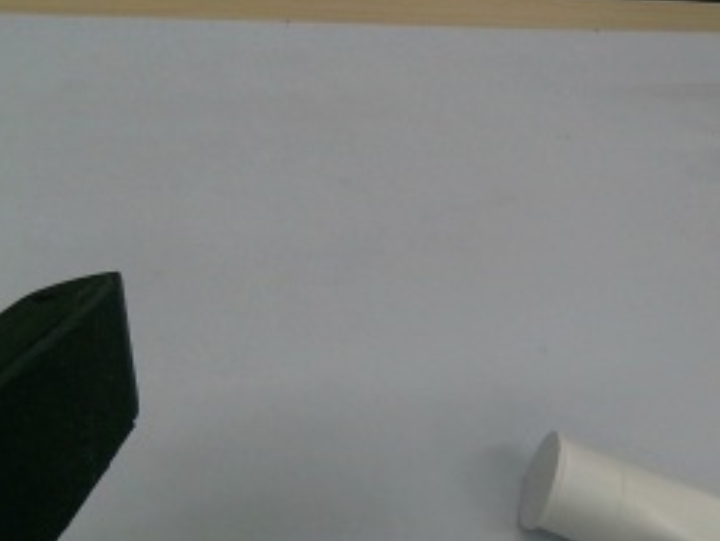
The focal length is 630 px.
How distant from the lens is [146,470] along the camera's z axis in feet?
0.558

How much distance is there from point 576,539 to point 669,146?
23.2cm

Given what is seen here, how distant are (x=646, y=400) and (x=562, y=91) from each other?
0.196m

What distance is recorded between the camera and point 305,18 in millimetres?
388

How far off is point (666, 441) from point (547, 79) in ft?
0.723

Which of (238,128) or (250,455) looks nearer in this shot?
(250,455)

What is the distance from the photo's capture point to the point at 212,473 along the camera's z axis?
0.172 metres

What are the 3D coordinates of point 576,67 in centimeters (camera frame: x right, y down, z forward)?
(12.7, -11.8, 36.2)

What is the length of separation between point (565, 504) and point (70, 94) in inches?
10.03

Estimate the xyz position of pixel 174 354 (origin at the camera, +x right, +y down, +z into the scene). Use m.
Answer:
(-0.057, 0.026, 0.196)

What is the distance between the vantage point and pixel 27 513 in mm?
66

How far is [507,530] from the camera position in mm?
170

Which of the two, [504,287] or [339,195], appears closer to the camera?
[504,287]

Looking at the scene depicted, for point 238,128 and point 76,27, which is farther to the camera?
point 76,27

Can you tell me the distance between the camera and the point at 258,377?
195 mm

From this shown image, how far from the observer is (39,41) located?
30.3 centimetres

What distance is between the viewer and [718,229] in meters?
0.275

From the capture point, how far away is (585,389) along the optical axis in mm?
206

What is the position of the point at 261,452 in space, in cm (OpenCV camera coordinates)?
(-2.8, 5.1, 17.7)

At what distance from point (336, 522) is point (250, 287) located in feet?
0.282

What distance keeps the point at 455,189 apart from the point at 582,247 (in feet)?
0.192

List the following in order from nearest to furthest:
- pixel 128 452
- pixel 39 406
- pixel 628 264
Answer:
pixel 39 406 < pixel 128 452 < pixel 628 264

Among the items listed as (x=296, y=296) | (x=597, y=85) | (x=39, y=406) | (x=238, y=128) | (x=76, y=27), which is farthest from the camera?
(x=597, y=85)
